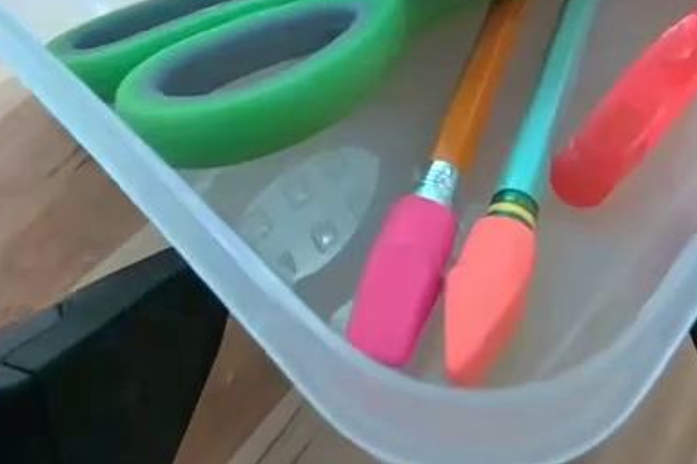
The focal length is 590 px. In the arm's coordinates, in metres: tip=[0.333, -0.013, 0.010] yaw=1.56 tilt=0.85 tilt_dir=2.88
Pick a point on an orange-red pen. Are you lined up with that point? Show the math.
Orange-red pen: at (656, 100)
Going straight down, the gripper lands at: (422, 298)
Gap right in the image ≈ 0.036 m
Gap up in the image ≈ 0.031 m
Image right, in the arm's axes = (cos(yaw), sin(yaw)) = (cos(1.56), sin(1.56)) = (0.011, 1.000)
Image up, in the arm's axes = (-sin(yaw), cos(yaw)) = (-1.000, 0.011)
Move = gap right × image right + gap up × image up = 0.036 × (0.011, 1.000) + 0.031 × (-1.000, 0.011) = (-0.031, 0.036) m
New position = tip + move = (0.333, -0.013) + (-0.031, 0.036) = (0.302, 0.023) m
Length of the move = √((-0.031)² + 0.036²) = 0.048 m
Lined up (within 0.02 m)? 0.048 ≥ 0.02, so no
